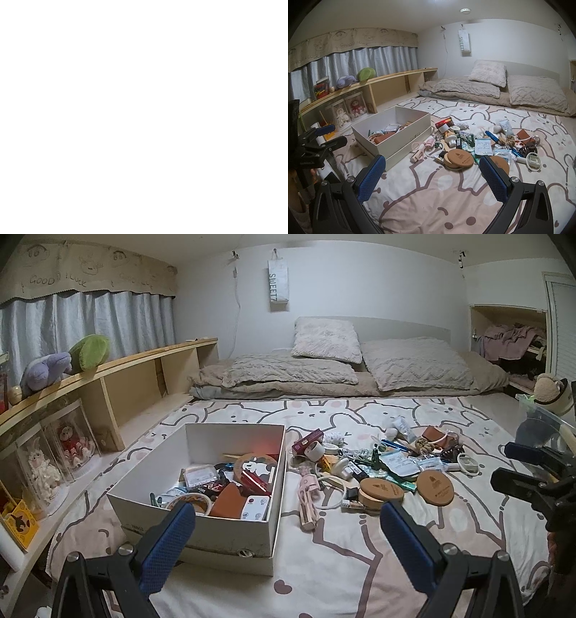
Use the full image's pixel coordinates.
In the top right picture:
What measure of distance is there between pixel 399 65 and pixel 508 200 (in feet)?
5.062

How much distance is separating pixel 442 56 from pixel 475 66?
0.536 meters

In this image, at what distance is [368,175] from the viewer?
2.85 inches

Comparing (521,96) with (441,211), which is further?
(521,96)

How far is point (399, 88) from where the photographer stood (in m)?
1.291

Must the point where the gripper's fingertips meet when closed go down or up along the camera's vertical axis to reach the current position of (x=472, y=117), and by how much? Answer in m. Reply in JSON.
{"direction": "up", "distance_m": 0.076}

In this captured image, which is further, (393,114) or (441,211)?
(393,114)

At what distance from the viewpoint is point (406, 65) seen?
134.4cm

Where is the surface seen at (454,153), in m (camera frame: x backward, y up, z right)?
(-0.379, -0.106, 0.076)

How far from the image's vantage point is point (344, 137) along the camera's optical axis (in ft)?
0.480

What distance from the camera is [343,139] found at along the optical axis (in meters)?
0.145

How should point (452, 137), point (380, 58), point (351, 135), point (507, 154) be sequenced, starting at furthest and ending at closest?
1. point (380, 58)
2. point (351, 135)
3. point (452, 137)
4. point (507, 154)

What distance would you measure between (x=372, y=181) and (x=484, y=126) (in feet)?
1.920

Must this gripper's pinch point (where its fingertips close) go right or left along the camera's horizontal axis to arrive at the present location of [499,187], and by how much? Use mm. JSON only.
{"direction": "right", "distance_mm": 50}

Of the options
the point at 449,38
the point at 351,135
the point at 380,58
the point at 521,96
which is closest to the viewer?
the point at 351,135

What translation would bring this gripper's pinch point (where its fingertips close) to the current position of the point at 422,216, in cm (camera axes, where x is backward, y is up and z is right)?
(-7.1, -18.9, -2.6)

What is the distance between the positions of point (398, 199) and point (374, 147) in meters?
0.179

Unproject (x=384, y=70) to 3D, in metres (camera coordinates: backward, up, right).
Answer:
(-1.090, 0.618, -0.563)

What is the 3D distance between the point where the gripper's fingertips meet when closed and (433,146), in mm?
359

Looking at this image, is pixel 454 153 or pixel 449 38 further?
pixel 449 38

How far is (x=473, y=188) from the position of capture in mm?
264

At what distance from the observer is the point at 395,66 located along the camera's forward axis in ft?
4.014

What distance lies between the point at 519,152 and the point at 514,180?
1.314 ft

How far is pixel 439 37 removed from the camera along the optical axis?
1.193 meters

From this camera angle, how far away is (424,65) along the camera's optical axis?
5.016 ft

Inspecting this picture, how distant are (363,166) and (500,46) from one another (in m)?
1.585

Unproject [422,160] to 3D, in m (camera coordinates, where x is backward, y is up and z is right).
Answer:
(-0.407, -0.137, -0.041)
